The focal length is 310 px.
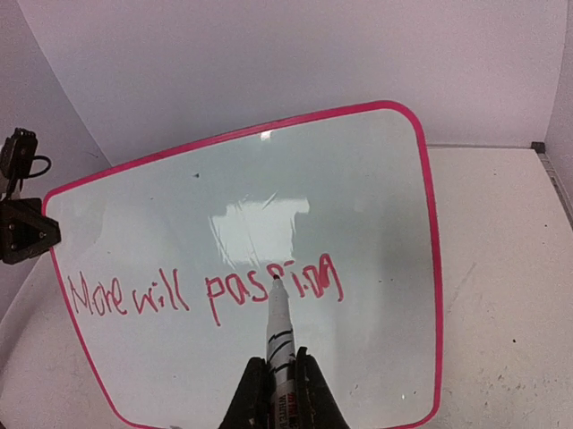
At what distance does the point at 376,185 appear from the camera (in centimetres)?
19.5

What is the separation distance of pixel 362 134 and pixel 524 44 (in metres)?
0.449

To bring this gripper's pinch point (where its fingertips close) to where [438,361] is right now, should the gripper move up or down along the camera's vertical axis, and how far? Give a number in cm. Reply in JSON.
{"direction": "down", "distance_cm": 6.6}

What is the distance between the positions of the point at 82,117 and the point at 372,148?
0.902 metres

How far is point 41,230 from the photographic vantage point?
0.240 meters

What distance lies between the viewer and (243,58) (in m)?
0.528

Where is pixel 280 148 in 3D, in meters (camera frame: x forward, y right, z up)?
(0.203, 0.001, 0.044)

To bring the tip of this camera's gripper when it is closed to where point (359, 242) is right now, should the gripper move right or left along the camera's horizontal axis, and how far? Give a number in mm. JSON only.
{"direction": "right", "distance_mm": 52}

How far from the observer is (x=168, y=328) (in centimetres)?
24.1

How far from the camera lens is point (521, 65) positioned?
1.223 feet

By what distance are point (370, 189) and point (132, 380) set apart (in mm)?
290

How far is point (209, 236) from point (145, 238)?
2.28 inches

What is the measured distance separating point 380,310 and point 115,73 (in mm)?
747

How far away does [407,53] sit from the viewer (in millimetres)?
437

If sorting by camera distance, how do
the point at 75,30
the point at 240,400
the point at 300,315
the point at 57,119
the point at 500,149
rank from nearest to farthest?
the point at 240,400 → the point at 300,315 → the point at 500,149 → the point at 75,30 → the point at 57,119

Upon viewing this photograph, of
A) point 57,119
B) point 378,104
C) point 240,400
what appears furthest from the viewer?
point 57,119

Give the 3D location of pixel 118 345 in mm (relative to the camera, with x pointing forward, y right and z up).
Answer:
(256, -158, -128)

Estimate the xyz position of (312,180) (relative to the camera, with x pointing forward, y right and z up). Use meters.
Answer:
(0.203, 0.022, 0.022)

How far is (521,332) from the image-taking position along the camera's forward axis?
0.258 m

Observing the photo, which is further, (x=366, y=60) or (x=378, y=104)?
(x=366, y=60)

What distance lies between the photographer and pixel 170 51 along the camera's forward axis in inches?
21.58

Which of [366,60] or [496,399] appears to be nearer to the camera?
[496,399]

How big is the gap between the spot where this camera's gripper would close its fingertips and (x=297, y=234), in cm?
12.3

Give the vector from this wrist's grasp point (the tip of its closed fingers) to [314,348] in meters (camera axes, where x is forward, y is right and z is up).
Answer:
(0.127, 0.025, -0.051)

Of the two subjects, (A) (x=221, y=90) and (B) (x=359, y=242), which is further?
(A) (x=221, y=90)

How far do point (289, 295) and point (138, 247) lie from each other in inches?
5.04

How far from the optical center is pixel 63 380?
14.47 inches
